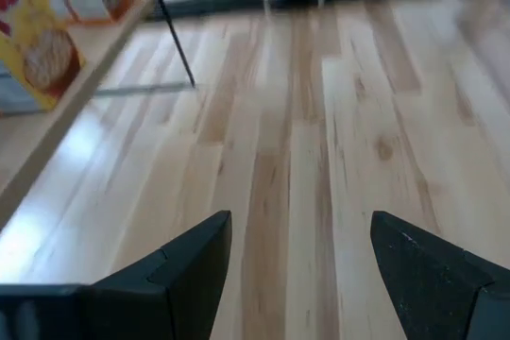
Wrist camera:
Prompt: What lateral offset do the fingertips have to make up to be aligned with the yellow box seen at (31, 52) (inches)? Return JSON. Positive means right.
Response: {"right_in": -7.4}

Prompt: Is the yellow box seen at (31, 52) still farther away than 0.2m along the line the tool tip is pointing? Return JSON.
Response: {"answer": false}

